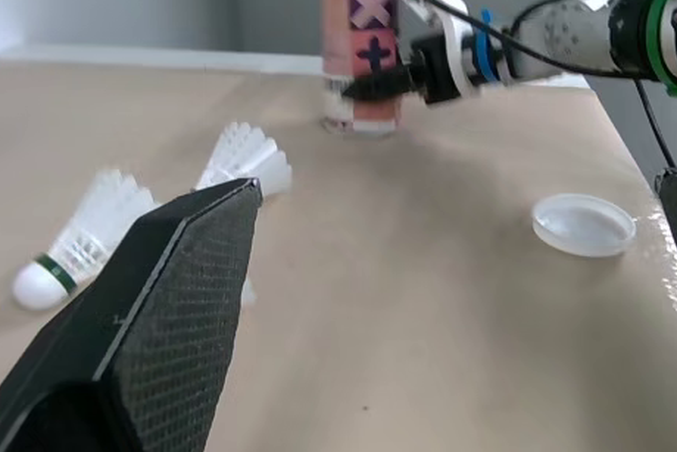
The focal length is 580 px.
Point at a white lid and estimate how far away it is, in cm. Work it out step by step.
Location: (580, 226)
Endpoints: (533, 226), (635, 226)
Size in pixels = 635 − 533 = 102 px
Real size ≈ 6.9 cm
Depth = focal length × real size ÷ size in pixels = 580 × 6.9 ÷ 102 = 39.2 cm
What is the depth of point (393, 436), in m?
0.23
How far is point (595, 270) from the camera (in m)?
0.34
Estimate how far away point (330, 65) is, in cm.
51.2
